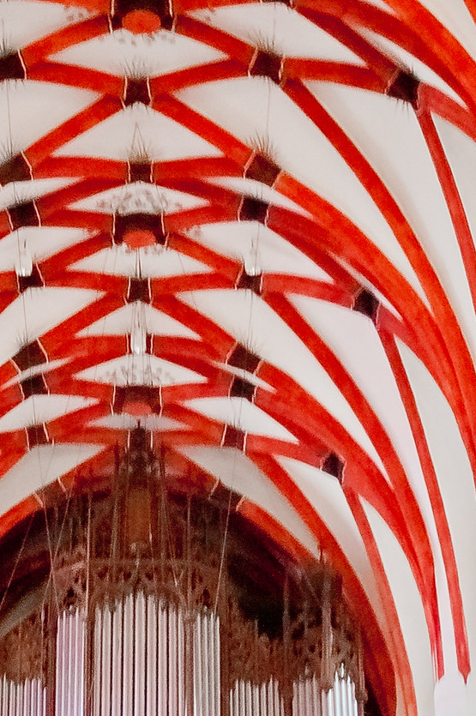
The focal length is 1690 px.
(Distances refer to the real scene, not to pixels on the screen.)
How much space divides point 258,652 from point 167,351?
453 centimetres

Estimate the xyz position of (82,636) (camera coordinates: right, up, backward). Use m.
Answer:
(-2.24, -4.00, -24.57)

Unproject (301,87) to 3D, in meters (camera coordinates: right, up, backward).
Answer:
(0.69, 2.95, -18.35)

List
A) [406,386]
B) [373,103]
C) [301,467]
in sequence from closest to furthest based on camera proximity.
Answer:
1. [373,103]
2. [406,386]
3. [301,467]

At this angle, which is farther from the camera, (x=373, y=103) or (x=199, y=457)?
(x=199, y=457)

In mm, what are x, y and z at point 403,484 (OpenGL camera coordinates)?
(2179, -1655, -22726)

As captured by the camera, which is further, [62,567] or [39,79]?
[62,567]

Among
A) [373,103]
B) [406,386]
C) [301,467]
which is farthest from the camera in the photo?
[301,467]

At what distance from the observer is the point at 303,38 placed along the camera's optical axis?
57.7 feet

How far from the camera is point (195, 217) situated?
21344mm

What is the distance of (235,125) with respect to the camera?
765 inches

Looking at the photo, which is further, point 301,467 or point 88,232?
point 301,467

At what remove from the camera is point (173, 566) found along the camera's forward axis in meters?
24.9

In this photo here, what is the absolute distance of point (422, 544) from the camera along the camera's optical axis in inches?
899

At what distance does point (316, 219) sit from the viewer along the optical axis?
784 inches

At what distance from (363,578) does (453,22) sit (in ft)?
42.6

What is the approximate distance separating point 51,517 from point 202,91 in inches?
429

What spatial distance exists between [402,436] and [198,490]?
6.05 metres

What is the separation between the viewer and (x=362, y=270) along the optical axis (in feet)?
64.9

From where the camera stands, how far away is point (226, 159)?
2000 centimetres

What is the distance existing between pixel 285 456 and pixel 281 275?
15.1ft

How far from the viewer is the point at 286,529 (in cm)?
2763

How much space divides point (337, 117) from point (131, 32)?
2.44m
